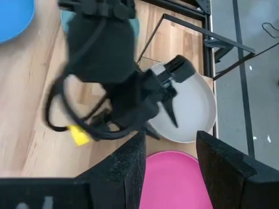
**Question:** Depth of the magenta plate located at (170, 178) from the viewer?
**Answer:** 34.4 centimetres or so.

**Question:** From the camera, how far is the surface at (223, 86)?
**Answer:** Close to 158.8 centimetres.

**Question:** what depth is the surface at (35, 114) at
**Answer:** Depth: 38.1 centimetres.

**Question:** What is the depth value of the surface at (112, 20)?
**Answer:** Roughly 16.8 centimetres from the viewpoint.

